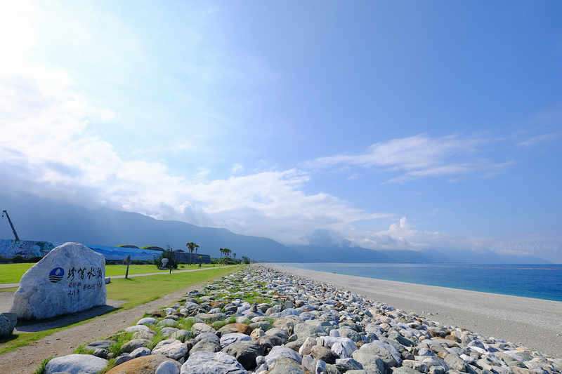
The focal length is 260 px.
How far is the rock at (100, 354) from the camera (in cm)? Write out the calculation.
Opposite edges: (93, 352), (108, 357)
True size: about 32.5 cm
Size in pixels = sqrt((108 - 93)^2 + (357 - 352)^2) = 16 px
Distance from the camera = focal length * true size / size in pixels = 260 * 32.5 / 16 = 528.1 cm
